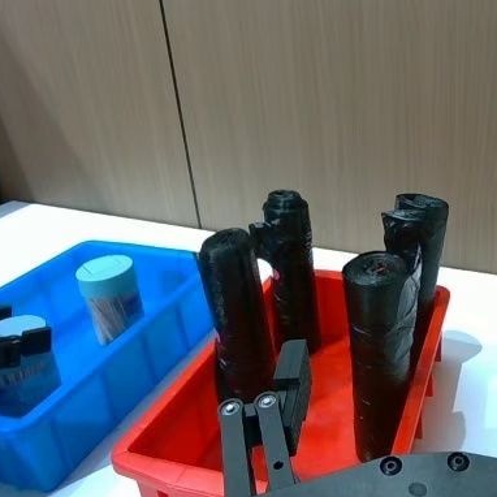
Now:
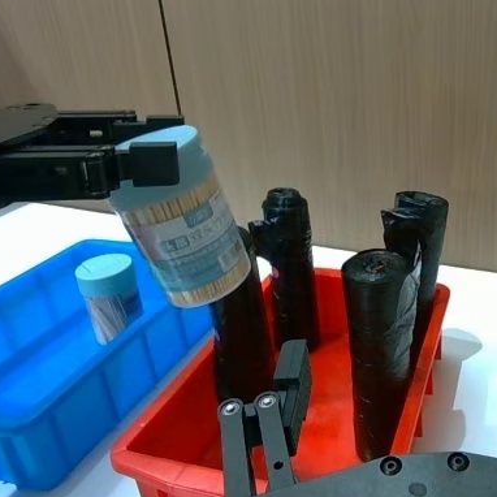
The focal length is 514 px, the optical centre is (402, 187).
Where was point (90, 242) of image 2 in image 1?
[91, 243]
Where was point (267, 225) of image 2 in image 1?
[268, 227]
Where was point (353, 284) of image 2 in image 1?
[353, 286]
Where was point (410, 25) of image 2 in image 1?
[410, 27]
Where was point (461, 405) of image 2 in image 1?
[461, 406]
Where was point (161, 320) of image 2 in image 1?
[162, 321]
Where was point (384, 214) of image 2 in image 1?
[384, 216]
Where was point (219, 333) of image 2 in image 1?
[219, 334]
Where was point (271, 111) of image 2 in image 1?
[271, 112]
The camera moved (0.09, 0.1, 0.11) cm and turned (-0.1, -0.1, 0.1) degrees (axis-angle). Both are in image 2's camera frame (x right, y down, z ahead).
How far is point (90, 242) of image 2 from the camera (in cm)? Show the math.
In image 1: (91, 243)
Lens distortion: small
Without the rotation = (91, 243) rotated by (0.1, 0.1, -0.1) degrees = (92, 243)
Parallax in x = 92 − 90 = 2 px, too small to triangulate
Depth by eye ≈ 56.4 cm
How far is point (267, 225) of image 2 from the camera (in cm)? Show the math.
In image 1: (268, 227)
Lens distortion: small
Without the rotation = (268, 227) rotated by (0.1, 0.1, -0.1) degrees = (269, 226)
Parallax in x = 269 − 267 = 2 px, too small to triangulate
Depth by eye ≈ 44.5 cm
